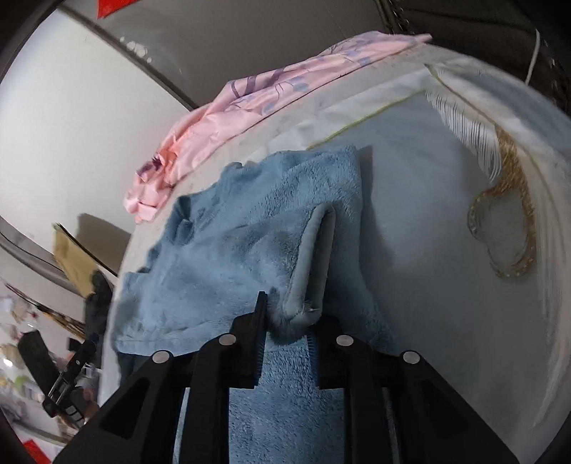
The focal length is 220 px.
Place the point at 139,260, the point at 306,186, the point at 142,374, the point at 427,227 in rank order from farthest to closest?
the point at 139,260 > the point at 306,186 > the point at 427,227 > the point at 142,374

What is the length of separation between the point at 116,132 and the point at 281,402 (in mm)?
925

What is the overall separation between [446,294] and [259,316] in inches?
3.96

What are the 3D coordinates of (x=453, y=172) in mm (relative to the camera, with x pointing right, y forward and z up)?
(121, 120, 51)

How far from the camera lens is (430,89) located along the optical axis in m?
0.164

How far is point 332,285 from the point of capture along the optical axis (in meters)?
0.114

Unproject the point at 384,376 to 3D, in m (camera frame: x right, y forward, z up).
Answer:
(0.035, 0.062, -0.048)

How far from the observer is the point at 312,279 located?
10.5 centimetres

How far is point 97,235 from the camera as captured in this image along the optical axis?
0.932 m

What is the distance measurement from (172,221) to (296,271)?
29.3 cm

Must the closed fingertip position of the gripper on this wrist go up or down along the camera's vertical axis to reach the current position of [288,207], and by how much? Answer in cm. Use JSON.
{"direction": "up", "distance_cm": 6.3}

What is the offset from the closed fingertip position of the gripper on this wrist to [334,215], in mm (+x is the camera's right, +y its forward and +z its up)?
(27, 1, 53)

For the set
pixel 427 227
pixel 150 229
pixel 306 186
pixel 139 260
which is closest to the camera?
pixel 427 227

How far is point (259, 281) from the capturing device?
5.26 inches

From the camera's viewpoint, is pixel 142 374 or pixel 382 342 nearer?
pixel 142 374

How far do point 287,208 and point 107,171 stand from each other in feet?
3.140

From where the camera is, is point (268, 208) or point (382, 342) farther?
point (268, 208)

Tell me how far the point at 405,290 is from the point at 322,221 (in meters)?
0.064

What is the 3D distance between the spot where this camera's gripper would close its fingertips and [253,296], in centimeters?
2.4

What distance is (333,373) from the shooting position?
0.065 metres

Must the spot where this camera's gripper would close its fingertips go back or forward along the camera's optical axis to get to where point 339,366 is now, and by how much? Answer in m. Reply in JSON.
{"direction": "back", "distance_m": 0.061}

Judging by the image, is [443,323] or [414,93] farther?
[414,93]

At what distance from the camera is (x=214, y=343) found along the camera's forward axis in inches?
2.90

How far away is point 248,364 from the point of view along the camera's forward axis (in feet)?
0.225

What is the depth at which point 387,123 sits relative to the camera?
0.181m

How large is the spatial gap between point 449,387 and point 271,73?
0.536 meters

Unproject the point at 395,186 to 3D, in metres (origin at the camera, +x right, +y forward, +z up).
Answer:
(0.081, 0.147, 0.042)
